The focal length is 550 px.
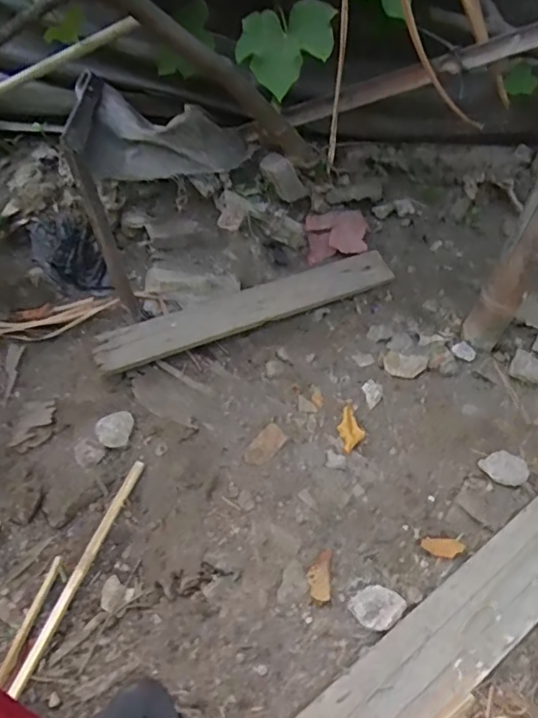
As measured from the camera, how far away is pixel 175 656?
74.0 centimetres

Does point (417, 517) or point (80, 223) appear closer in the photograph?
point (417, 517)

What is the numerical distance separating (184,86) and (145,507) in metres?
0.922

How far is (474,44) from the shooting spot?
83.4 cm

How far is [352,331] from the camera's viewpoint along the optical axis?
41.04 inches

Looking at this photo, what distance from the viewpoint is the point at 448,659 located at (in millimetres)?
697

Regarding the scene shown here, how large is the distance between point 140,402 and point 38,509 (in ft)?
0.784

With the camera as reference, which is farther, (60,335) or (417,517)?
(60,335)

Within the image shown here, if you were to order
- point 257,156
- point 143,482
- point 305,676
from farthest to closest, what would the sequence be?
1. point 257,156
2. point 143,482
3. point 305,676

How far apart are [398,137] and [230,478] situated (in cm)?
85.7

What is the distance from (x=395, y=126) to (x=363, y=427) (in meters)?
0.706

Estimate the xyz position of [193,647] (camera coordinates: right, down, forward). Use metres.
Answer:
(-0.104, 0.394, 0.746)

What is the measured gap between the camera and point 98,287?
1173 millimetres

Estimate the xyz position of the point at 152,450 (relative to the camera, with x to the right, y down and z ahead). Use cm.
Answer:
(-19.5, 15.4, 91.4)

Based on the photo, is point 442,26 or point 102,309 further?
point 102,309

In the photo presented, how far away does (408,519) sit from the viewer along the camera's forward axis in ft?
2.731

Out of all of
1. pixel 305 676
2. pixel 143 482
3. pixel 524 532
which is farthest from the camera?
pixel 143 482

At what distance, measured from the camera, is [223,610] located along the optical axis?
77.3cm

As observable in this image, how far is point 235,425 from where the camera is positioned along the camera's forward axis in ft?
3.059

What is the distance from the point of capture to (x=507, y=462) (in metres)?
0.844

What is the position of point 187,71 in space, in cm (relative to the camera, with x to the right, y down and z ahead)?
(-14.8, -52.1, 98.8)

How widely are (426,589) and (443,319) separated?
48.7cm

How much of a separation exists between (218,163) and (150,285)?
34.4 cm
